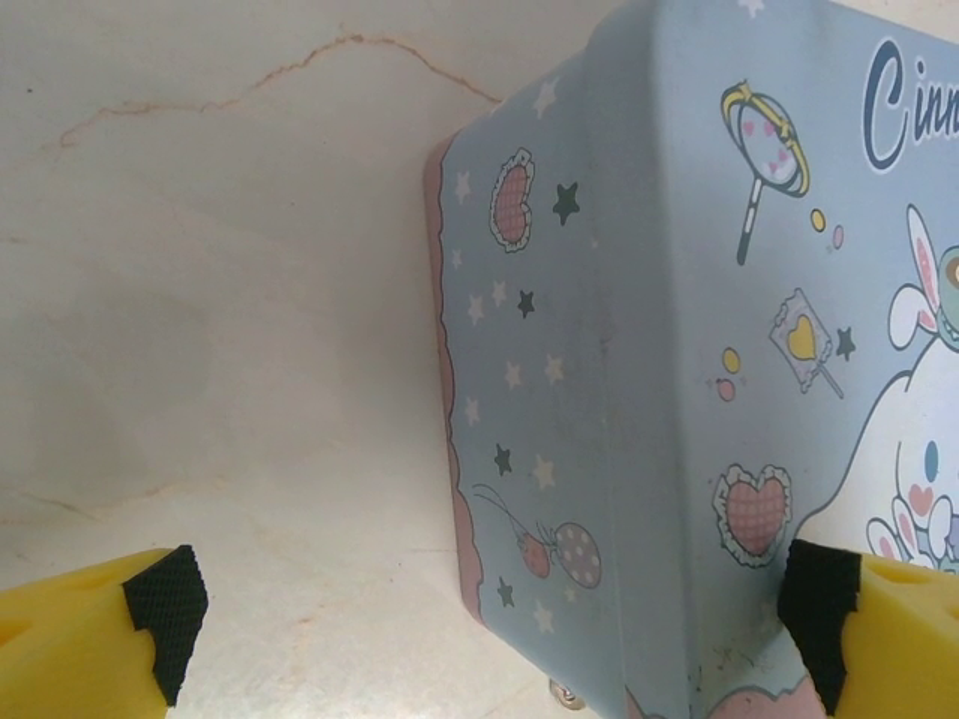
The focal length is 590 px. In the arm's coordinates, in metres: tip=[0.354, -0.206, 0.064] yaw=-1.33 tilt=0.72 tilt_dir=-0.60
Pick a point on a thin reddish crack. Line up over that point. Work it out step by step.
Thin reddish crack: pixel (131, 108)
Going straight down, the gripper lands at: (374, 513)
Offset right in the image ≈ -0.049 m
Offset up in the image ≈ 0.083 m
Image right, in the arm's axes = (cos(yaw), sin(yaw)) = (cos(-1.33), sin(-1.33)) = (0.238, -0.971)
Image up, in the arm's axes = (-sin(yaw), cos(yaw)) = (0.971, 0.238)
Move = offset right · image right + offset up · image up = -0.049 · (0.238, -0.971) + 0.083 · (0.971, 0.238) = (0.069, 0.067) m
New position = tip + move = (0.354, -0.206) + (0.069, 0.067) = (0.423, -0.139) m
Length of the move = √(0.069² + 0.067²) = 0.096 m
Lined up to begin with (within 0.02 m)? 0.096 ≥ 0.02, so no
